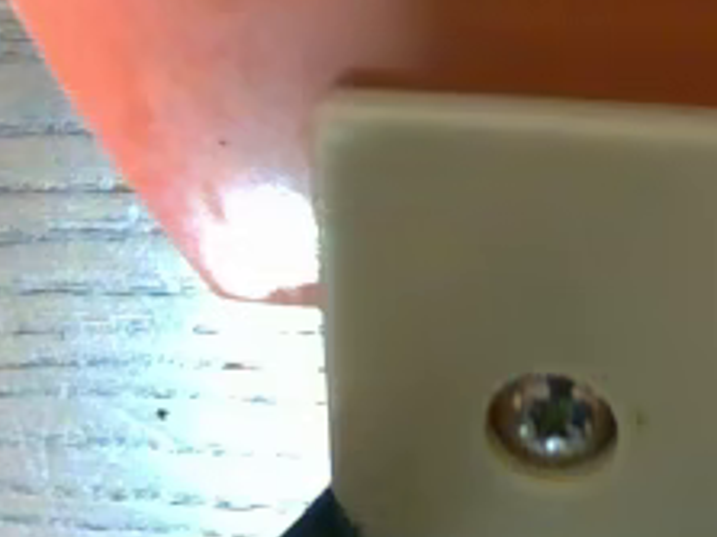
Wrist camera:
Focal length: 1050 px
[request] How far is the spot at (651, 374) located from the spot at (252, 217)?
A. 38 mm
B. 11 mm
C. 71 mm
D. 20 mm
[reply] A
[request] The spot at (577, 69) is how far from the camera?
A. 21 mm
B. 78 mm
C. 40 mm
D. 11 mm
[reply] B
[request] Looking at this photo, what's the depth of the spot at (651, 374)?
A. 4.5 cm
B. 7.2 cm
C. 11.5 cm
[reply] B
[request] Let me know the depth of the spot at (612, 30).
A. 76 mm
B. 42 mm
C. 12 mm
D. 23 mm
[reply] A
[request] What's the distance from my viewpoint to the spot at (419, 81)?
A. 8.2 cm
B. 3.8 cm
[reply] A
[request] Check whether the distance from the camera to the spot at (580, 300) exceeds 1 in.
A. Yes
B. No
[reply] A
